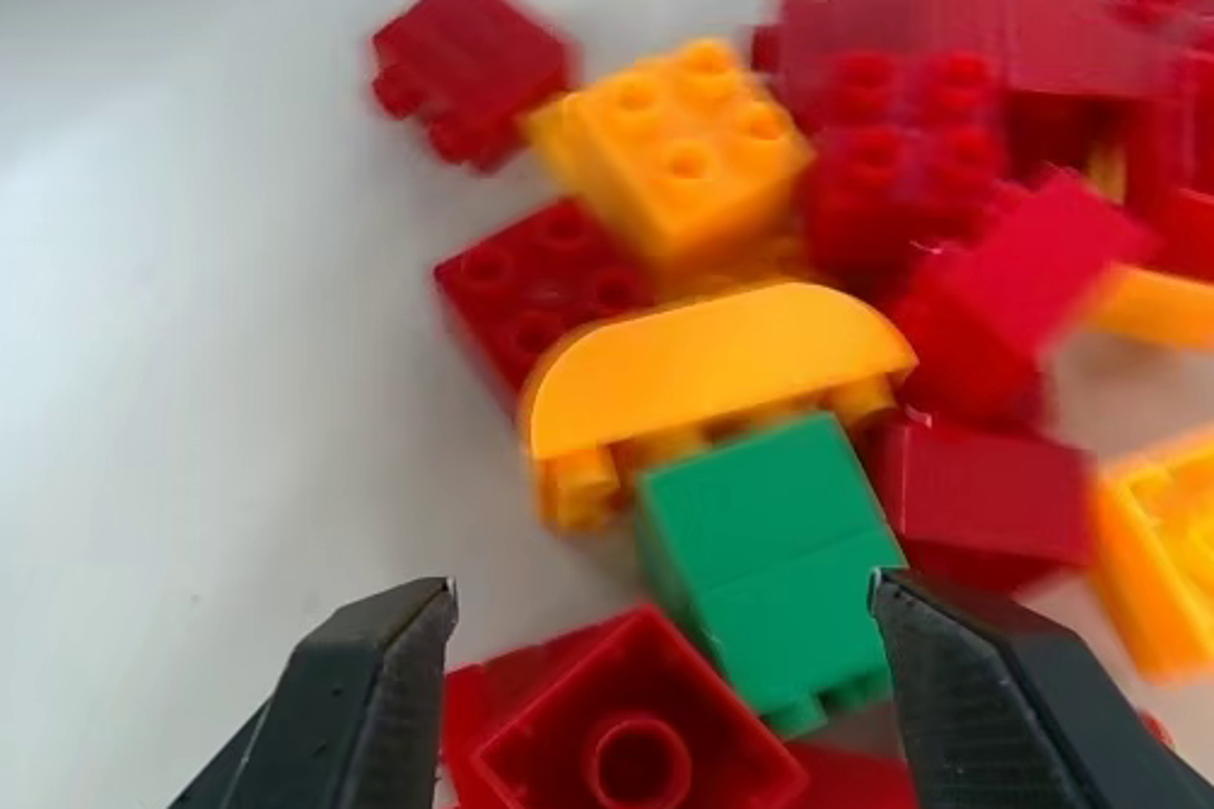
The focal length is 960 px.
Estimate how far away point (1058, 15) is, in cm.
16.4
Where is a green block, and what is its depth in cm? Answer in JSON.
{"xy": [766, 537], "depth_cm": 13.2}
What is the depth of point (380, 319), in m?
0.167
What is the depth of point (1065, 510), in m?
0.137
